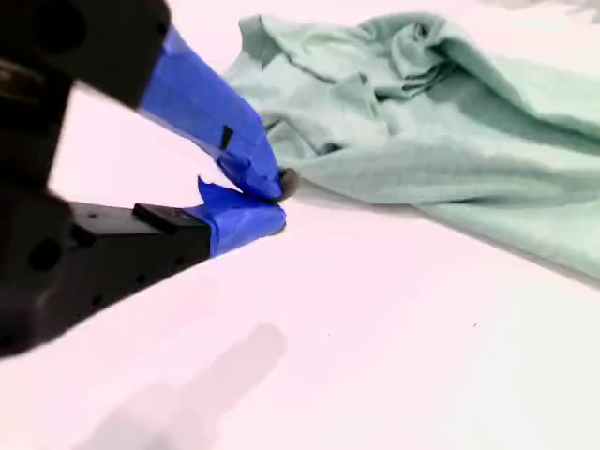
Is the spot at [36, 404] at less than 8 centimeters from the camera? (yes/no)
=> No
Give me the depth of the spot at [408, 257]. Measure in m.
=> Around 0.233 meters
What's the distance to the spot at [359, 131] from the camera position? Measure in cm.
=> Around 28.1 centimeters
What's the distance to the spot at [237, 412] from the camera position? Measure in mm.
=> Around 173 millimeters
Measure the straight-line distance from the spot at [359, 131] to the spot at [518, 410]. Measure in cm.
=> Around 19.6 centimeters
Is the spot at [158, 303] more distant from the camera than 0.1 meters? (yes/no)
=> Yes
